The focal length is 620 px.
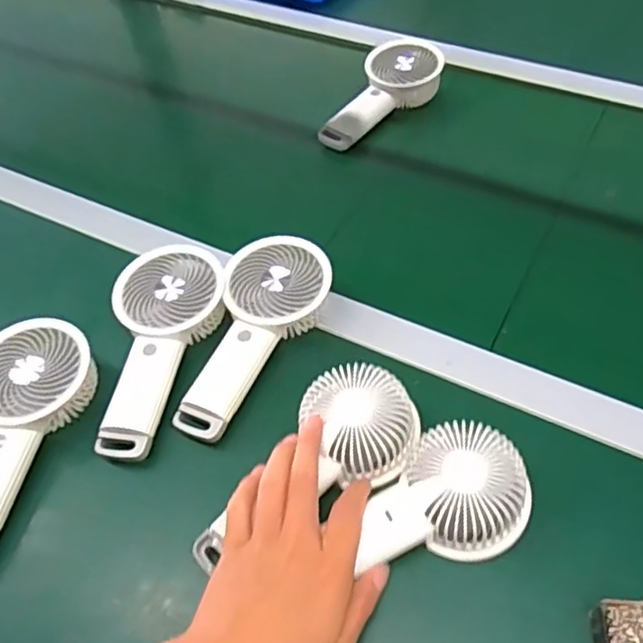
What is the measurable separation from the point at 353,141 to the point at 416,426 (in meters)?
0.369

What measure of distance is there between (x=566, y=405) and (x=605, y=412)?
2.8 cm

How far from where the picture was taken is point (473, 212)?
2.099ft

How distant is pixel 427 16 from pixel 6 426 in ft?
3.281

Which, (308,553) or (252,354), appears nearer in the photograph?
(308,553)

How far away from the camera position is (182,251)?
54.9 centimetres

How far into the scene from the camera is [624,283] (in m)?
0.543

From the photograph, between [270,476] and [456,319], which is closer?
[270,476]

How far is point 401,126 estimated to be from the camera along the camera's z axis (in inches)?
28.82

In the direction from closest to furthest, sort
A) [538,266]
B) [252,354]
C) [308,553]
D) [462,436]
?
[308,553], [462,436], [252,354], [538,266]

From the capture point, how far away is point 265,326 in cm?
49.9

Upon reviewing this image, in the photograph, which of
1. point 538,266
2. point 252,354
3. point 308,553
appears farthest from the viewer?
point 538,266

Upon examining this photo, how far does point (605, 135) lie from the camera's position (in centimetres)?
68.3

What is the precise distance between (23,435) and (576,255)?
1.610 ft

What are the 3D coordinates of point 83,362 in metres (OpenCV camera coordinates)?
(-0.181, 0.032, 0.491)

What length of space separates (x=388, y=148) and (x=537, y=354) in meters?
0.316

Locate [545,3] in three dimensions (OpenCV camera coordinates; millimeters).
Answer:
(384, -542, 1057)

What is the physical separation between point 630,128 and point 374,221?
31.9 cm

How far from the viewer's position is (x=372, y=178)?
0.686 metres

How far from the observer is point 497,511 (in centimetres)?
38.5

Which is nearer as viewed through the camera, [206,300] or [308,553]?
[308,553]

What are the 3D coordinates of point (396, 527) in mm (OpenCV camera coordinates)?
(48, 132, 392)

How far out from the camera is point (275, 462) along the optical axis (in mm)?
409
